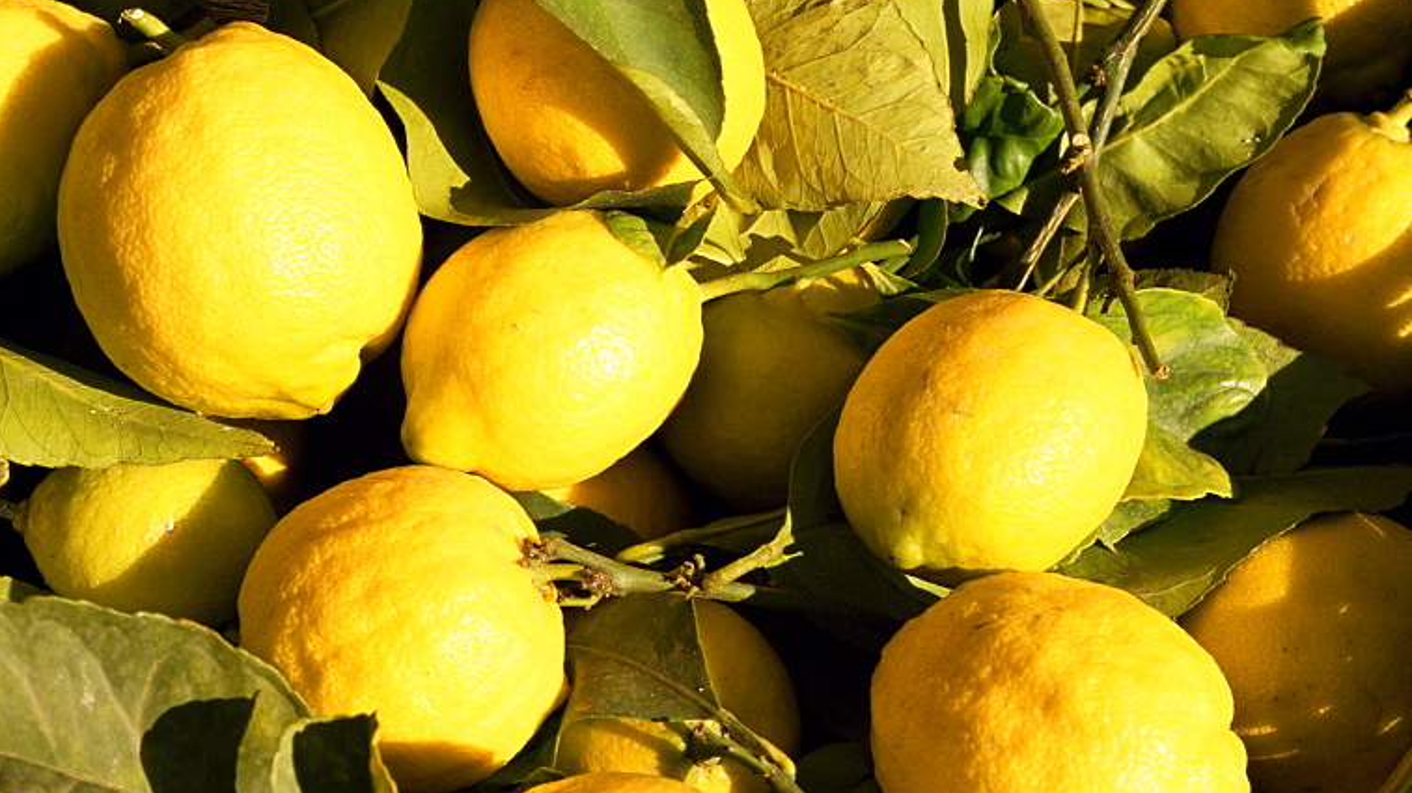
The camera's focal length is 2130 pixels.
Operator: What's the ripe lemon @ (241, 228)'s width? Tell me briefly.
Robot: Close to 2.7 inches.
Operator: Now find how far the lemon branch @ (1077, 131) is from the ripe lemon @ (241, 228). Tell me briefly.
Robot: Straight line: 7.3 inches.
